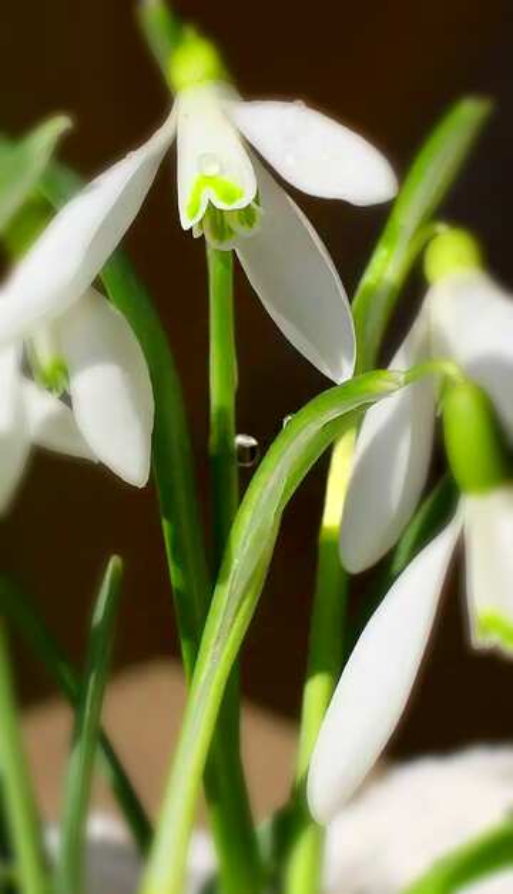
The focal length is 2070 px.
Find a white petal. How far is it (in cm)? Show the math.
Pixel: (376, 679)
Endpoints: (317, 819), (453, 522)
Size in the image = sqrt((453 - 317)^2 + (819 - 522)^2) = 327 px
Actual size: about 2.3 cm
Depth = focal length * actual size / size in the image = 2070 * 2.3 / 327 = 14.6 cm
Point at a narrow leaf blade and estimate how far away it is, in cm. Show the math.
Pixel: (412, 220)
Endpoints: (358, 368), (469, 97)
Size in the image = sqrt((469 - 358)^2 + (368 - 97)^2) = 293 px
Actual size: about 2.4 cm
Depth = focal length * actual size / size in the image = 2070 * 2.4 / 293 = 17.0 cm
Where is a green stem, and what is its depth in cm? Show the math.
Pixel: (221, 395)
Endpoints: (215, 575), (218, 250)
Size in the image = sqrt((218 - 215)^2 + (575 - 250)^2) = 325 px
Actual size: about 2.6 cm
Depth = focal length * actual size / size in the image = 2070 * 2.6 / 325 = 16.6 cm
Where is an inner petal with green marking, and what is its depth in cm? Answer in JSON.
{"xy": [228, 224], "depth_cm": 15.3}
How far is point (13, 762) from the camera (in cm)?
17.9
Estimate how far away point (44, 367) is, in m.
0.148
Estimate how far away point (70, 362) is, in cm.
14.7
